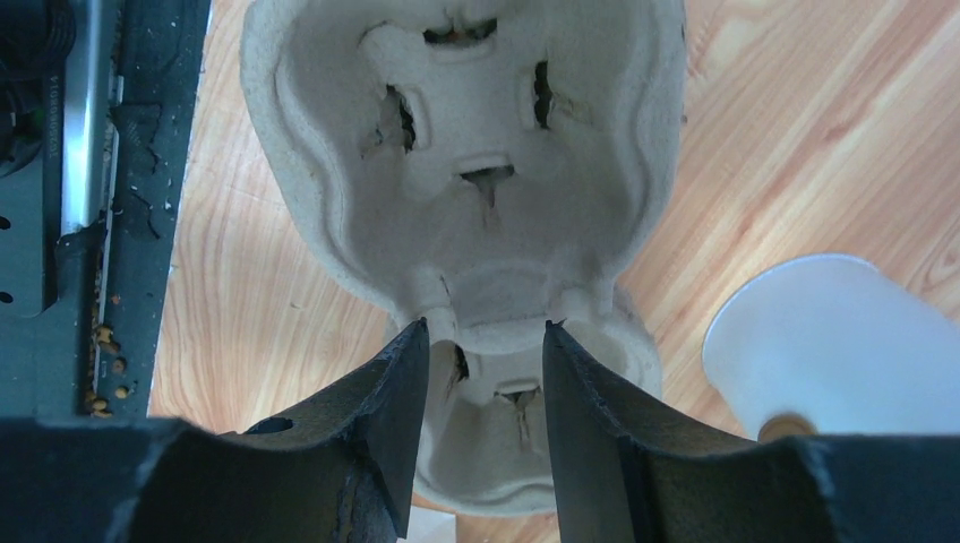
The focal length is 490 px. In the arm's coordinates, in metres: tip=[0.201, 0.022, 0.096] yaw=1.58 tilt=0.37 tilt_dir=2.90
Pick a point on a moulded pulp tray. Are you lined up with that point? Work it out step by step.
Moulded pulp tray: at (476, 148)
Spot straight below the gripper: (482, 323)
Gap right in the image ≈ 0.000 m
Gap up in the image ≈ 0.044 m
Image right, in the arm's axes = (cos(yaw), sin(yaw)) = (cos(1.58), sin(1.58)) = (-0.009, 1.000)
Image up, in the arm's axes = (-sin(yaw), cos(yaw)) = (-1.000, -0.009)
Move = gap right × image right + gap up × image up = 0.000 × (-0.009, 1.000) + 0.044 × (-1.000, -0.009) = (-0.044, 0.000) m
Target = tip + move = (0.201, 0.022) + (-0.044, 0.000) = (0.157, 0.022) m
Distance to move = √((-0.044)² + 0.000²) = 0.044 m
Lined up (within 0.02 m)? 0.044 ≥ 0.02, so no
